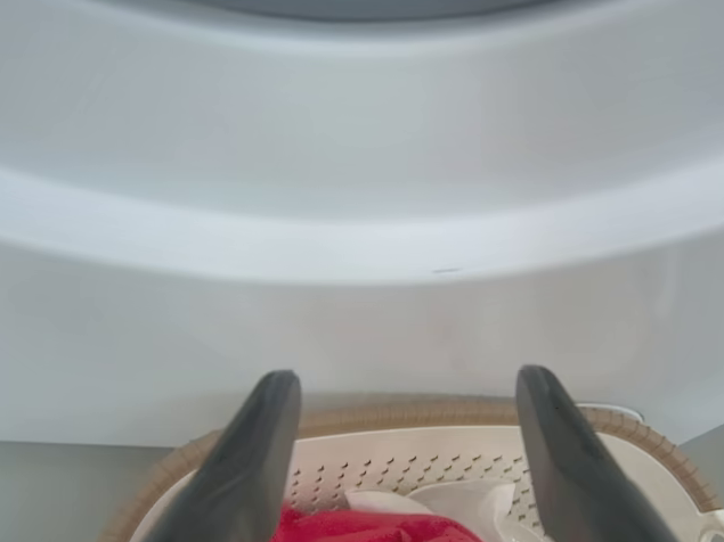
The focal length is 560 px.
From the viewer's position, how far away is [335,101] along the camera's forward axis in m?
0.15

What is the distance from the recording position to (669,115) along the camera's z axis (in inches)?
5.93

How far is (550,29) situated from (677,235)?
82mm

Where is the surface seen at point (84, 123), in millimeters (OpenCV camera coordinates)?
(-77, -41, 163)

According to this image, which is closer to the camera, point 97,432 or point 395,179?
point 395,179

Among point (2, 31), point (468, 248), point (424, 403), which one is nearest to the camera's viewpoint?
point (2, 31)

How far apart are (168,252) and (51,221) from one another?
0.04 meters

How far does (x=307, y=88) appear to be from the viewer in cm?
15.2

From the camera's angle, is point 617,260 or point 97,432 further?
point 97,432

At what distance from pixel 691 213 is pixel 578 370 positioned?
0.382 feet

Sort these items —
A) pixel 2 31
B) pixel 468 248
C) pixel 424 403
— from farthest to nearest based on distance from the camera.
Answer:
pixel 424 403 > pixel 468 248 > pixel 2 31

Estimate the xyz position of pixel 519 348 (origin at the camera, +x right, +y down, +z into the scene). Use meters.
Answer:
(0.071, 0.035, 0.242)

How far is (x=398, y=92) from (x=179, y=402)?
215 mm

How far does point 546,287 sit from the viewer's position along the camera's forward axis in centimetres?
19.8

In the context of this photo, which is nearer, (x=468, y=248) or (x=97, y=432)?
(x=468, y=248)

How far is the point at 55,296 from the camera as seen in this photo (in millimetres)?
212

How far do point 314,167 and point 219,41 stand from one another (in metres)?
0.05

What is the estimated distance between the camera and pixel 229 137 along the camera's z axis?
0.546ft

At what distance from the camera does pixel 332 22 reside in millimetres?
135

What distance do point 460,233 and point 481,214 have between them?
0.01 metres

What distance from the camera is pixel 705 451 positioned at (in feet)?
1.46

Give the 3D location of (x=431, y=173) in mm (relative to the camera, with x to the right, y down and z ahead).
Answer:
(22, -30, 175)

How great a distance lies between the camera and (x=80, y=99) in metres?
0.16
